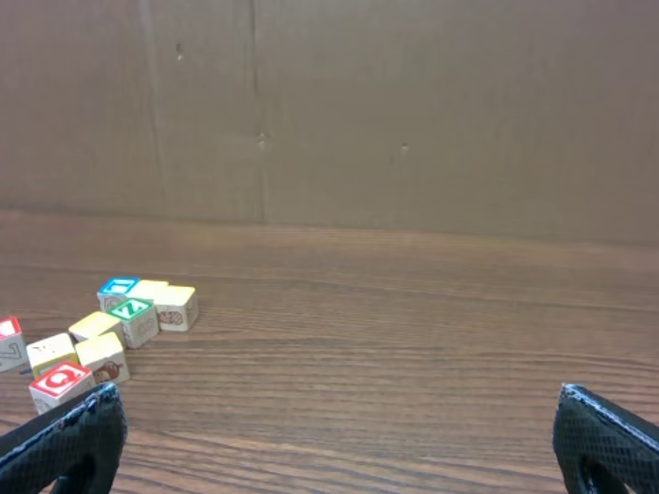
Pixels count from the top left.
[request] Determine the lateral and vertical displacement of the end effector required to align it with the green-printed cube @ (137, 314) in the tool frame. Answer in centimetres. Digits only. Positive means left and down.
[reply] 17.7, 14.7
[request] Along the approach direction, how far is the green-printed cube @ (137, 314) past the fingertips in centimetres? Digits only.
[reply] 25.7
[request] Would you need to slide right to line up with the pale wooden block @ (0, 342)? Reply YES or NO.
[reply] NO.
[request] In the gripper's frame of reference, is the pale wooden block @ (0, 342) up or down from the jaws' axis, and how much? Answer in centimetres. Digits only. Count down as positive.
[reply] 14.9
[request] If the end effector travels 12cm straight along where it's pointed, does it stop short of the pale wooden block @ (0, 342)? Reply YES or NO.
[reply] YES.
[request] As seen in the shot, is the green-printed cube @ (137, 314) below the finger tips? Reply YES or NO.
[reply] NO.
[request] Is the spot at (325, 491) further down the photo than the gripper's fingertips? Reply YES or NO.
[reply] YES.
